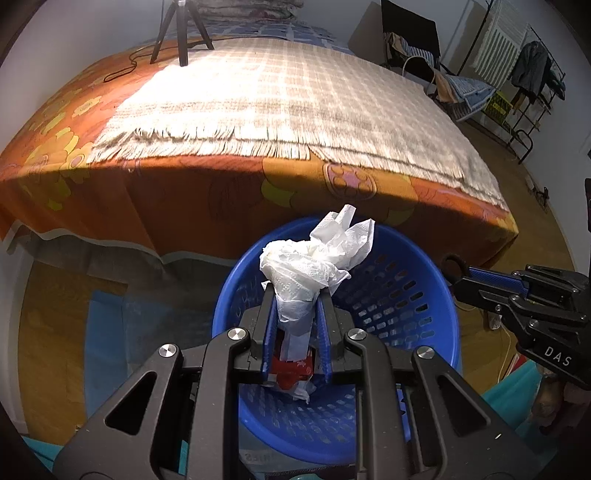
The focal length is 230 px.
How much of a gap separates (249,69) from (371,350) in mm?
405

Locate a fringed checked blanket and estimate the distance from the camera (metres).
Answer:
(277, 103), 0.248 metres

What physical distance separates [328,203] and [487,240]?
294 millimetres

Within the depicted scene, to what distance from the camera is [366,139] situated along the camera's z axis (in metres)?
0.25

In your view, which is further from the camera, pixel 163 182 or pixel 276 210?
pixel 276 210

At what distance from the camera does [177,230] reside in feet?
0.83

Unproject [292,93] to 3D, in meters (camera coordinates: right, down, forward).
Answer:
(-0.004, -0.193, 0.272)

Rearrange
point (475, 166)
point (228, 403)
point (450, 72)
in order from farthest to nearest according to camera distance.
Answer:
point (450, 72), point (475, 166), point (228, 403)

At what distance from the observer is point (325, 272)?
118mm

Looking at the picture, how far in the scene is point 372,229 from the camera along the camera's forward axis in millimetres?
151

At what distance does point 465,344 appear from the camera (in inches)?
17.57

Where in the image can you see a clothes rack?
(522, 118)

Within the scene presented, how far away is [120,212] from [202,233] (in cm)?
11.2

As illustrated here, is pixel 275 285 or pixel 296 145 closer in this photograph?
pixel 275 285

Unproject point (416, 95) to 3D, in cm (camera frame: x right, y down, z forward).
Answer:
(32.2, -36.8, 46.3)

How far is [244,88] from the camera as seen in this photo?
0.854ft

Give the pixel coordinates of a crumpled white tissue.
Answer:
(314, 259)

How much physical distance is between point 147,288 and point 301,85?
1.567 ft

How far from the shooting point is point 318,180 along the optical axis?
0.20 metres

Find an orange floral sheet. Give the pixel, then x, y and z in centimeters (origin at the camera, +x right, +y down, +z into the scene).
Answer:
[185, 192], at (-10.8, -4.0, 20.1)

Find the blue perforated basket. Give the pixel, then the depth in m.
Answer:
(406, 295), 0.273 m

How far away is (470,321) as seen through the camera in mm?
486
